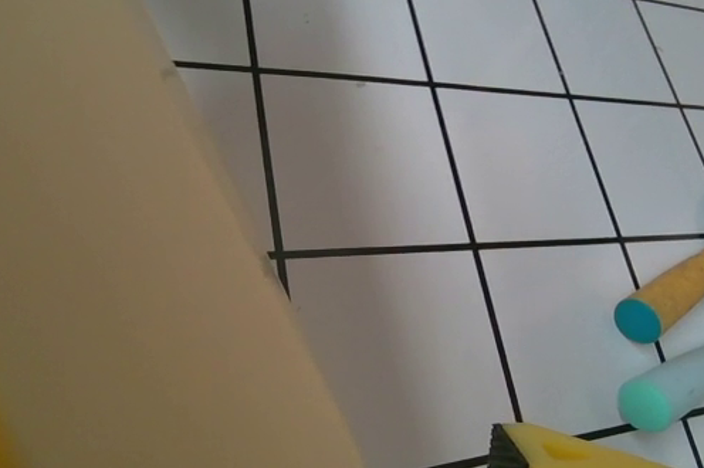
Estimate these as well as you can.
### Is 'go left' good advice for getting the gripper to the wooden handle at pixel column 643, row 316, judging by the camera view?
No.

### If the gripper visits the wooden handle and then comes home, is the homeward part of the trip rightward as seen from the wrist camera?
No.

